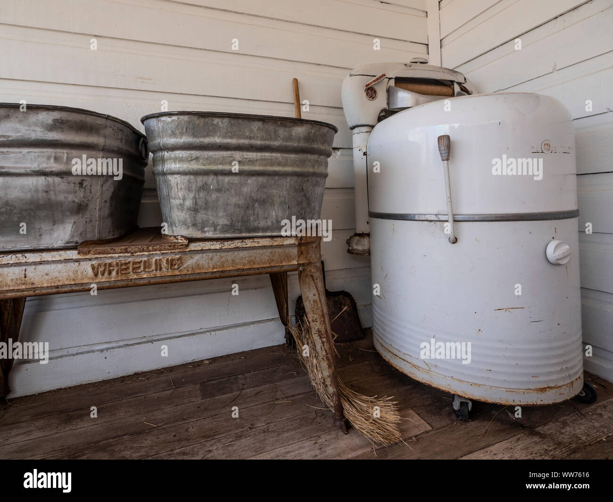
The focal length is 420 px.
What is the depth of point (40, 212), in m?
0.946
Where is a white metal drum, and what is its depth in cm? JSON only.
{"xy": [495, 255], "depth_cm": 114.3}
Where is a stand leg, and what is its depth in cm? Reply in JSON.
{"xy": [321, 332], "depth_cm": 116.5}
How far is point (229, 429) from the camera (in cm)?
119.9
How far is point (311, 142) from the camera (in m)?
1.084
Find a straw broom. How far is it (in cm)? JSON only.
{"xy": [352, 398], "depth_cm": 126.3}
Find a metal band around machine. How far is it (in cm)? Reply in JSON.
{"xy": [478, 216], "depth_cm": 114.6}
